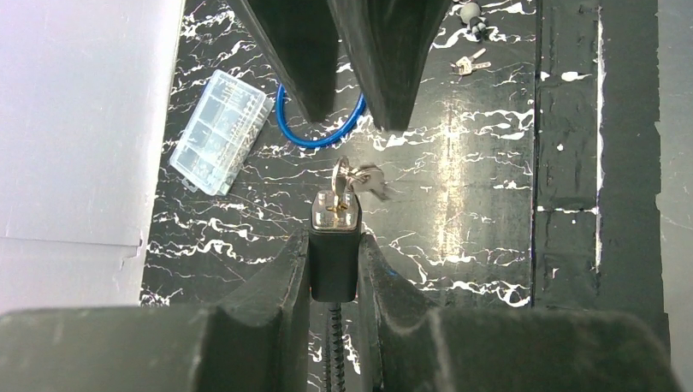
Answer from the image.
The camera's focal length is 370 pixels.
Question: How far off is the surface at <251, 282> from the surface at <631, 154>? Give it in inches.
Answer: 18.6 inches

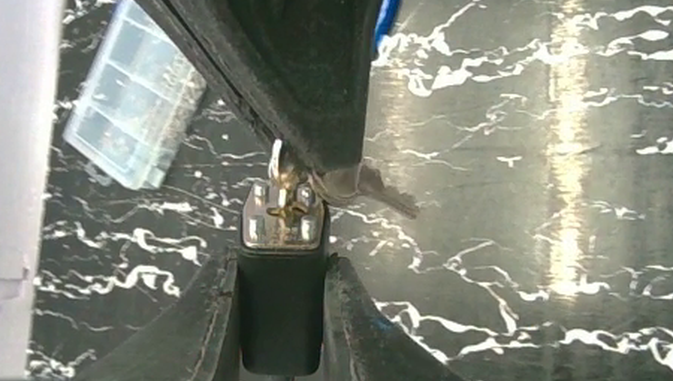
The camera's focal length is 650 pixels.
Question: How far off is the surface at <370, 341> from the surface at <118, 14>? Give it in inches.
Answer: 26.6 inches

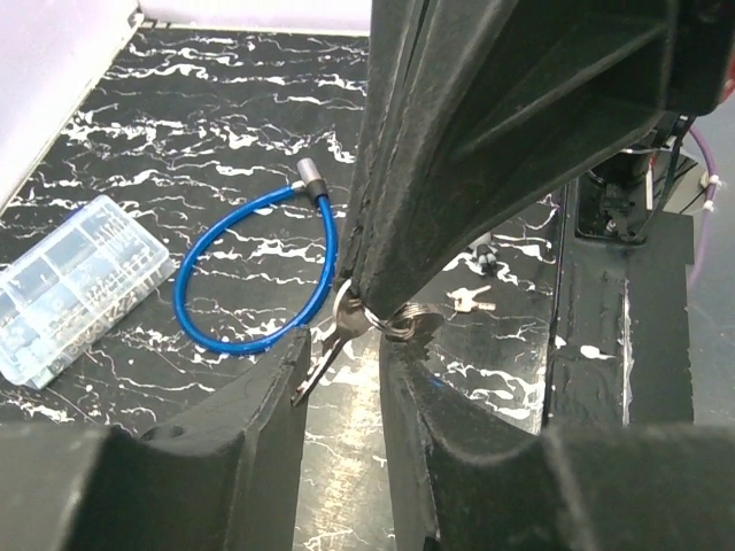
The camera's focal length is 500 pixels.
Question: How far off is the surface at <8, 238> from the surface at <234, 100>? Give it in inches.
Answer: 13.9 inches

